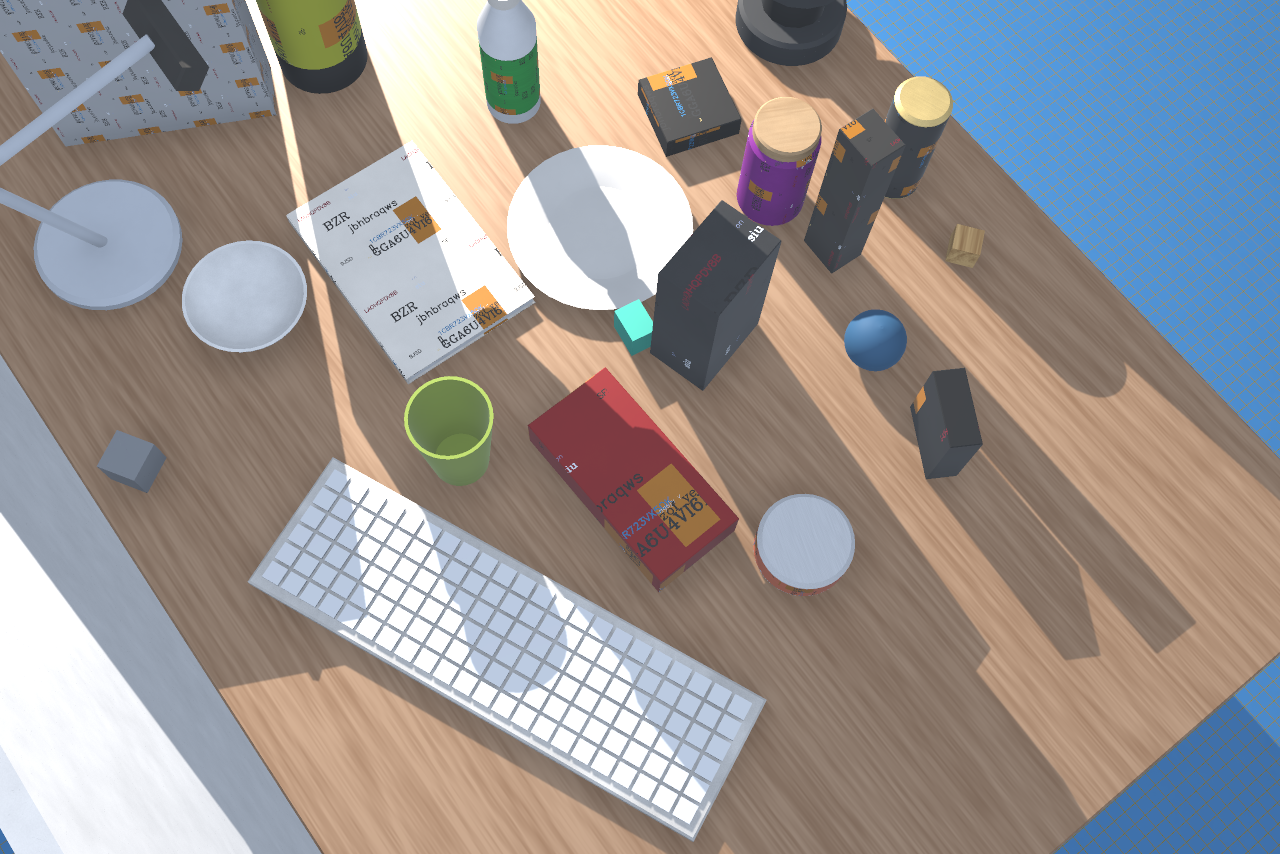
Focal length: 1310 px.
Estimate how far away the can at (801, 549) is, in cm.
115.4
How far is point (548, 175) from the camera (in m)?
1.26
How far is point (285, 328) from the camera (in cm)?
119.6
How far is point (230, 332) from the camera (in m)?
1.20
